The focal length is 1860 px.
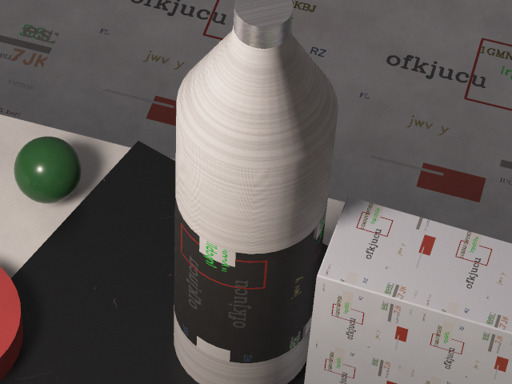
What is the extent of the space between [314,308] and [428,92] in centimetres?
135.1

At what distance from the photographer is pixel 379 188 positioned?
228.2 centimetres

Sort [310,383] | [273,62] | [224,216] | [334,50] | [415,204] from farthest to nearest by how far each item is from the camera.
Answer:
[334,50]
[415,204]
[310,383]
[224,216]
[273,62]

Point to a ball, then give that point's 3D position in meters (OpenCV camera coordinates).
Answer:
(47, 170), at (-0.137, -0.014, 1.221)

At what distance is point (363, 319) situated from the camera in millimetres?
1048

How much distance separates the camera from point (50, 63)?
2383 mm

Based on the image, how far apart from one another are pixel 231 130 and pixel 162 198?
0.953 feet

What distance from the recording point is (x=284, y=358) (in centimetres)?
114.5

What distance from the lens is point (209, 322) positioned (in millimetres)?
1110

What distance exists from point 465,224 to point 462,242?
1.214 m

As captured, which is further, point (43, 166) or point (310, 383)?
point (43, 166)

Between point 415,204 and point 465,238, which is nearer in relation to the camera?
point 465,238

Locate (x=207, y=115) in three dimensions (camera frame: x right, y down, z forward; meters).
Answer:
(-0.026, -0.040, 0.980)

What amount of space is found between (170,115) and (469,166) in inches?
14.96

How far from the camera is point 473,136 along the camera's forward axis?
2339 mm

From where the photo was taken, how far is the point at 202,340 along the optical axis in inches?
44.48

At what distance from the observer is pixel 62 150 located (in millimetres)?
1229

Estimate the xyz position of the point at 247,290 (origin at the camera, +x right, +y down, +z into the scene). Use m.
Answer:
(-0.005, 0.057, 1.072)
